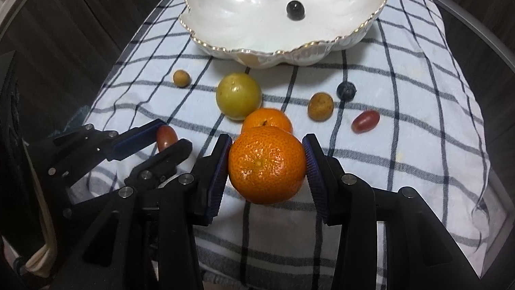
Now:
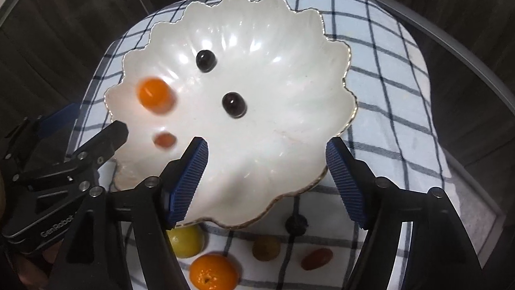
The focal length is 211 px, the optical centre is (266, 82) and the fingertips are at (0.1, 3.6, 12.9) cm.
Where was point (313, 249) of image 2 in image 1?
[362, 111]
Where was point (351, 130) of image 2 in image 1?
[384, 35]
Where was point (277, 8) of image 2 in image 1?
out of view
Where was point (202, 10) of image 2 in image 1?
out of view
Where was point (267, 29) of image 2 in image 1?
out of view
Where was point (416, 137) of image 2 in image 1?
[434, 48]
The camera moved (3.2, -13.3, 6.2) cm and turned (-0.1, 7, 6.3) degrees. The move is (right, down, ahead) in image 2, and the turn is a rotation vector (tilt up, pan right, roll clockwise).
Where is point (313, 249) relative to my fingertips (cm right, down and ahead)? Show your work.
Match in image 1: (362, 111)
Lens distortion: too large to triangulate
Depth ≈ 14.8 cm
Right of the camera ≈ 4.3 cm
Down from the camera ≈ 15.7 cm
From the fingertips = (right, down, depth) - fingertips = (4.3, 15.7, 14.8) - (0.1, 3.6, 12.9) = (4.2, 12.1, 1.9) cm
Between the fingers? no
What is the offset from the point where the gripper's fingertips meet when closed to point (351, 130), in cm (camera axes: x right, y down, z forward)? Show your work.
Match in image 1: (384, 35)
Lens distortion: too large to triangulate
Depth ≈ 21.2 cm
Right of the camera ≈ 9.2 cm
Down from the camera ≈ 5.2 cm
From the fingertips = (right, down, depth) - fingertips = (9.2, 5.2, 21.2) - (0.1, 3.6, 12.9) = (9.1, 1.6, 8.3) cm
Between the fingers? no
